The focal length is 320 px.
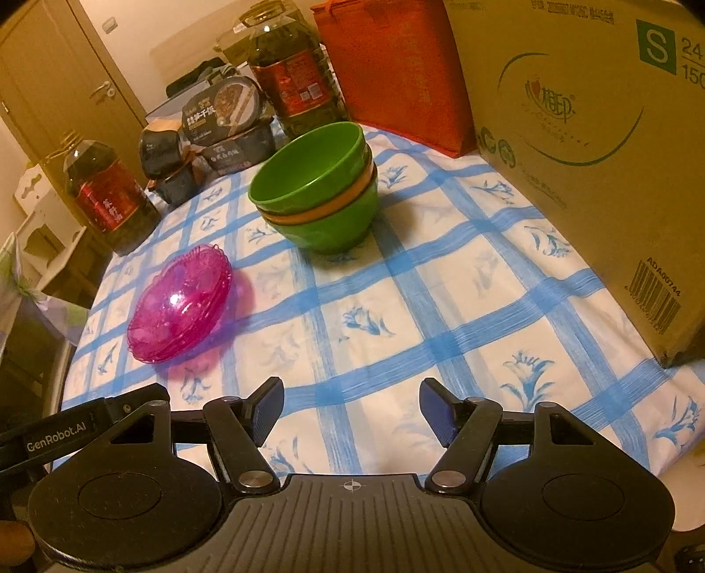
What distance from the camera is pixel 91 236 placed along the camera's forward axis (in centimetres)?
143.7

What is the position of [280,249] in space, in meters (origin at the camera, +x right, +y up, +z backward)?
(-0.098, 0.078, -0.450)

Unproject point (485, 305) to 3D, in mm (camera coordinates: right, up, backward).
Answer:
(129, 0, -296)

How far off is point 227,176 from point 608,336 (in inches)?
30.14

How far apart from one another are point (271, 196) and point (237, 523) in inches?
15.71

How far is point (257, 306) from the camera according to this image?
395mm

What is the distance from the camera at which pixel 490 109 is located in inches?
13.28

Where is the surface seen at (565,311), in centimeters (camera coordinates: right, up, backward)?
(19.9, -0.6, -25.9)

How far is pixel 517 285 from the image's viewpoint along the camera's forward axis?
0.29 metres

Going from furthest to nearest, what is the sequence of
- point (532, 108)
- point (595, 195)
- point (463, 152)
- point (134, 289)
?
point (134, 289), point (463, 152), point (532, 108), point (595, 195)

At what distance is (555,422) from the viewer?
0.07 m

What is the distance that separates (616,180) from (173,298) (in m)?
0.51

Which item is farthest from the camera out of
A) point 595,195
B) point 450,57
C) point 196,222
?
point 196,222

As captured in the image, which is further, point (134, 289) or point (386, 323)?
point (134, 289)

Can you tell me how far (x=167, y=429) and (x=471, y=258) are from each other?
1.070ft

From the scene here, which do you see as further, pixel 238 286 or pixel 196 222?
pixel 196 222

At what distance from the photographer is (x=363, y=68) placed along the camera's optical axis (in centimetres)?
47.5

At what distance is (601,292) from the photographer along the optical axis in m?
0.26

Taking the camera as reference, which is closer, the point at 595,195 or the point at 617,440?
the point at 617,440

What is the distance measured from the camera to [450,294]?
0.32 metres

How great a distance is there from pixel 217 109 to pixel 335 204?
490 mm

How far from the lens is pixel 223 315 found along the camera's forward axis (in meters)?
0.41

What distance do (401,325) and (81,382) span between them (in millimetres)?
567
